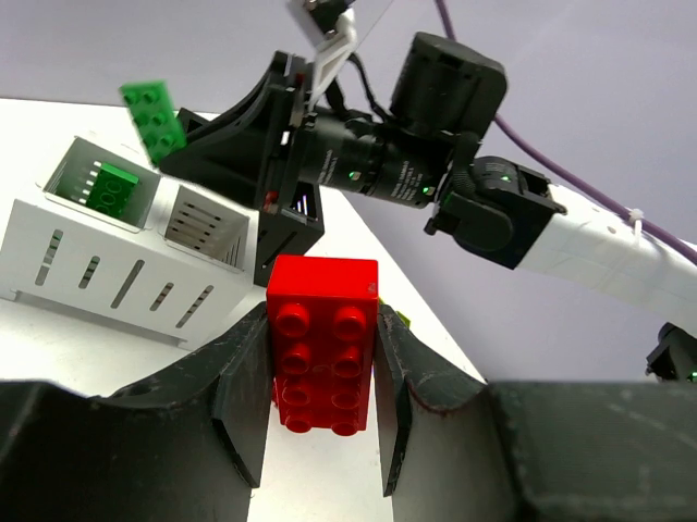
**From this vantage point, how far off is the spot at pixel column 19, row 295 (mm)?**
About 380 millimeters

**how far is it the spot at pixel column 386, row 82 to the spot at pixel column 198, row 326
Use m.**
About 0.623 meters

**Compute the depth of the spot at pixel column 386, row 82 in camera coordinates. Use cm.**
About 82.8 centimeters

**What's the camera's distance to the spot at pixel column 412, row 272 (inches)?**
About 34.8 inches

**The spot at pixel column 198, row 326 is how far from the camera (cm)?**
About 42.8 centimeters

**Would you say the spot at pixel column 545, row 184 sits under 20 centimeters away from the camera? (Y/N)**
N

